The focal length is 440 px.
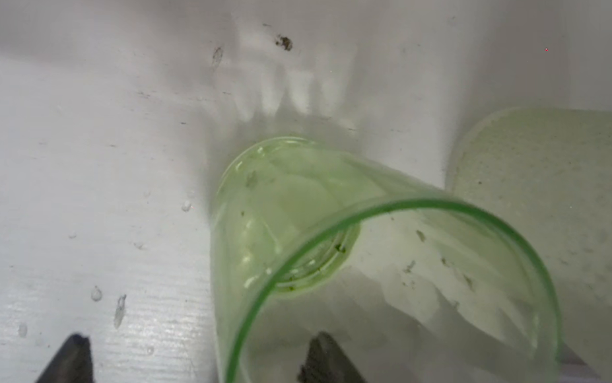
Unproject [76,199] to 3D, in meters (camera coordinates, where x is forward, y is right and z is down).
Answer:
(0.143, -0.079, 0.003)

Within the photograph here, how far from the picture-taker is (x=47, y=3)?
11.9 centimetres

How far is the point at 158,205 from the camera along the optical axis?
0.155 meters

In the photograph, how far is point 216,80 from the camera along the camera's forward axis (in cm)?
14.7

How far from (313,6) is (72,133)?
9.2 centimetres

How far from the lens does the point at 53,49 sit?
0.124 meters

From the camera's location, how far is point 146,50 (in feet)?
0.443

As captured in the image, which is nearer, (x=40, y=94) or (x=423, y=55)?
(x=40, y=94)

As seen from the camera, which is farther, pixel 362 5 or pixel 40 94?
pixel 362 5

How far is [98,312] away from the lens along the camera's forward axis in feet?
0.527

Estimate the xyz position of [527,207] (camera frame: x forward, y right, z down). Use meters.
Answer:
(0.158, 0.064, 0.002)

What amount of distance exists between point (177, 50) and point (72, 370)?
0.311 ft

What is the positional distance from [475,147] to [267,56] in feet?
0.277

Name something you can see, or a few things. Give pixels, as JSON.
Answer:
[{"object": "small green glass", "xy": [423, 298]}]

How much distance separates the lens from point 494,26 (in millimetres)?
177

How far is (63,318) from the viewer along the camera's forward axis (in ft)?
0.514

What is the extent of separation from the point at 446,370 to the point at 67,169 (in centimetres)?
12.4

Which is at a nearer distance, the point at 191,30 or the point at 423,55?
the point at 191,30
